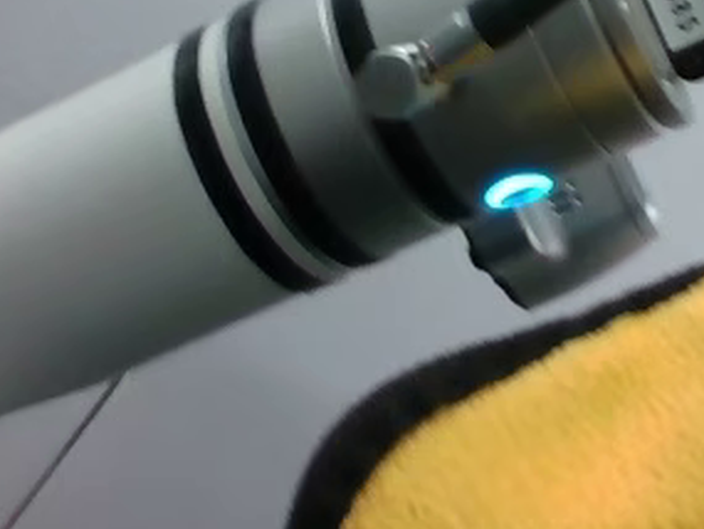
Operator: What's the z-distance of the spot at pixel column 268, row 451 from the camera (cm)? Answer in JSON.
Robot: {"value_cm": 64.9}
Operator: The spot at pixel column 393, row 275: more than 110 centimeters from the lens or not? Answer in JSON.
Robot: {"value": false}
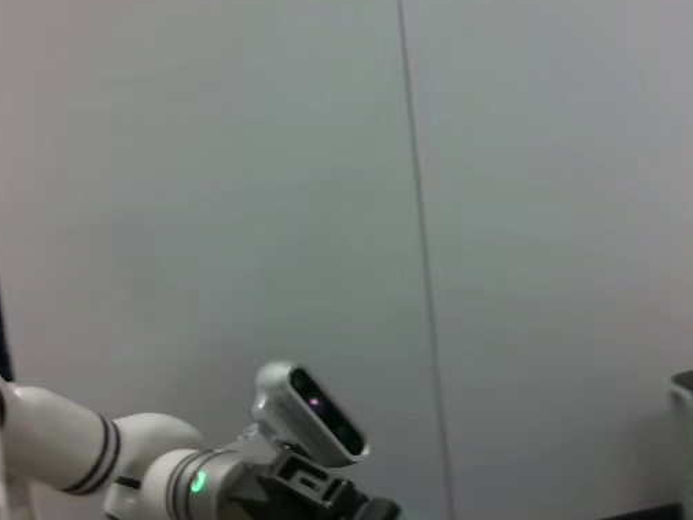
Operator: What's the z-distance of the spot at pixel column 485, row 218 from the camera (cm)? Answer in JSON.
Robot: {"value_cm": 85.5}
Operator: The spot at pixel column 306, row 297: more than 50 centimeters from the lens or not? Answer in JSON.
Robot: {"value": true}
